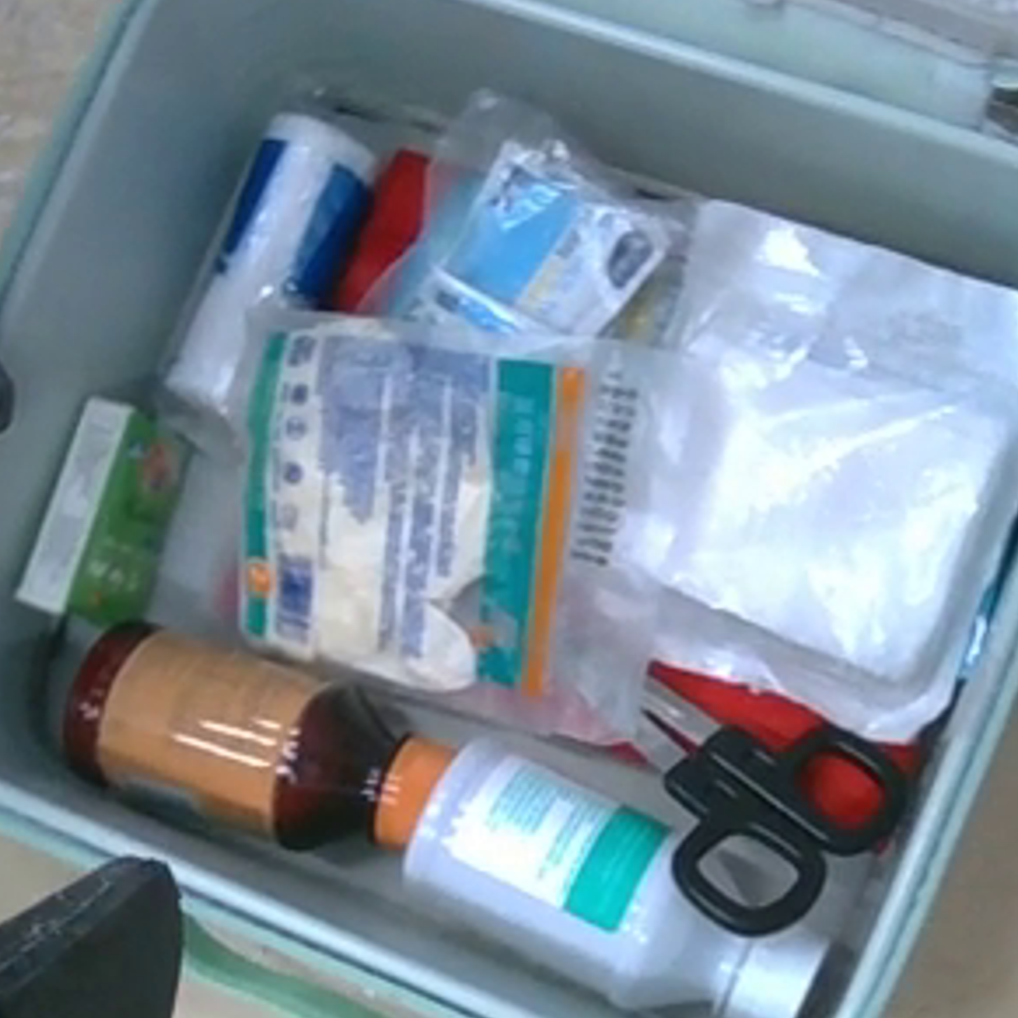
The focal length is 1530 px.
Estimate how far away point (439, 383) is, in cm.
37.3
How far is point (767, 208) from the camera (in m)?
0.382
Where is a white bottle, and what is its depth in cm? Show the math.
Position in the image: (540, 858)
Opposite edges: (556, 969), (636, 813)
Span in pixels = sqrt((636 - 556)**2 + (969 - 813)**2) = 175 px
Physical span ~ 4.1 cm
Depth = focal length * physical span / span in pixels = 1530 * 4.1 / 175 = 35.8 cm
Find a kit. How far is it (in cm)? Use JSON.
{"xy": [561, 302], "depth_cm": 36.8}
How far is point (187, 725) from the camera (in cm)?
37.1
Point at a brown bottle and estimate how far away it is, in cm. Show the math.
Position in the image: (222, 736)
Opposite edges: (64, 684), (423, 800)
Span in pixels = sqrt((423 - 64)**2 + (800 - 684)**2) = 377 px
Physical span ~ 9.6 cm
Depth = focal length * physical span / span in pixels = 1530 * 9.6 / 377 = 39.0 cm
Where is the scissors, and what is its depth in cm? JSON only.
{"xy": [809, 799], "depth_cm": 36.6}
